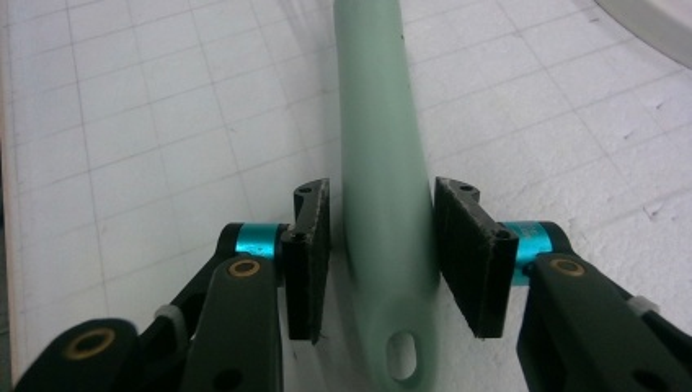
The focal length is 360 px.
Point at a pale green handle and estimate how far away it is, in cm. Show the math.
Position in the image: (387, 203)
Edge pixels: (345, 199), (428, 190)
Size in the image = sqrt((428 - 345)**2 + (199 - 190)**2) = 83 px
Actual size ~ 2.1 cm
Depth = focal length * actual size / size in the image = 360 * 2.1 / 83 = 9.1 cm
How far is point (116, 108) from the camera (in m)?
0.129
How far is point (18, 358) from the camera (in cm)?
10.1
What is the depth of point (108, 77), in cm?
13.4
